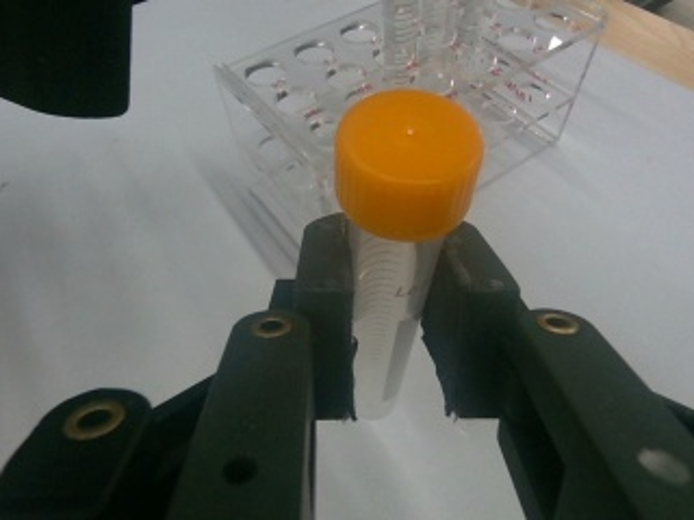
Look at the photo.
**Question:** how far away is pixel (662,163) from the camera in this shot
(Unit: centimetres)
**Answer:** I'd estimate 24.8 centimetres.

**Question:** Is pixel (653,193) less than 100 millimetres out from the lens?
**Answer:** no

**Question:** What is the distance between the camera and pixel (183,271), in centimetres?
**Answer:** Somewhere near 22.4 centimetres.

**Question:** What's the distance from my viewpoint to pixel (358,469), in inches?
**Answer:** 6.7 inches from the camera.

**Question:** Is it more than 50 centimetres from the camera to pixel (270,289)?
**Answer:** no

